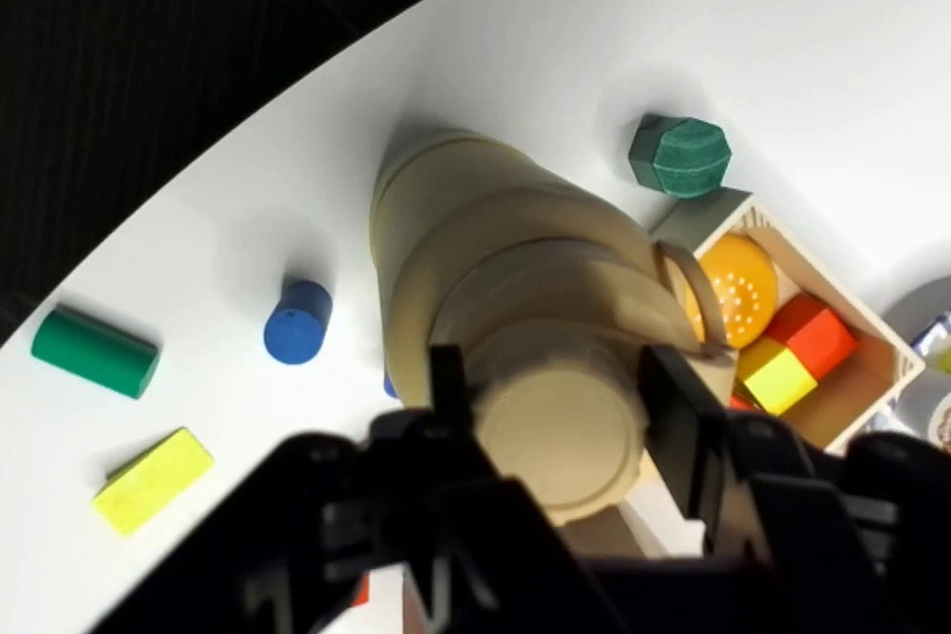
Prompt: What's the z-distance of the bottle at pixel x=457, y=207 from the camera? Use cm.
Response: The depth is 23.3 cm.

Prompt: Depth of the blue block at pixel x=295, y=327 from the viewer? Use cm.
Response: Close to 36.7 cm.

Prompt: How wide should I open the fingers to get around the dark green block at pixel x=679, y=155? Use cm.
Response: roughly 5.0 cm

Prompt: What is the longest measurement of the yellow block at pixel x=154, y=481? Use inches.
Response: Roughly 2.7 in.

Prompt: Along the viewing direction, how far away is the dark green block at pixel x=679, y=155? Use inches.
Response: Its depth is about 14.5 in.

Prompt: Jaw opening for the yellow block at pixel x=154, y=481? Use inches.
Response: Around 1.3 in, I'd say.

